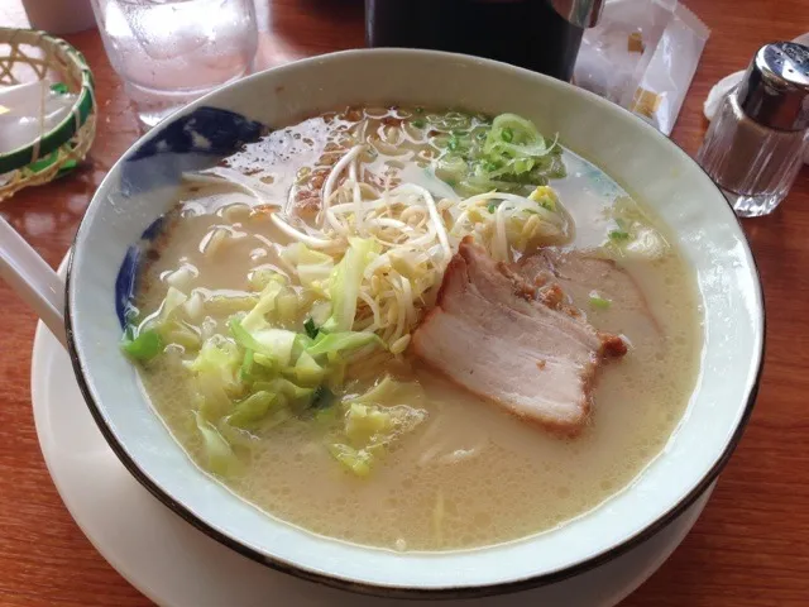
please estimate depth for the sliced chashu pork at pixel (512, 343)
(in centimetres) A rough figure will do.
About 37 cm
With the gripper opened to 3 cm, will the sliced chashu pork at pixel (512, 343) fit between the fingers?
No
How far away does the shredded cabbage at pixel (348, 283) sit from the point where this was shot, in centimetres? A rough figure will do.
About 37 cm
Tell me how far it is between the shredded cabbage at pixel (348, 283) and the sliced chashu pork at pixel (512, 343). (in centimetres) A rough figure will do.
About 6 cm
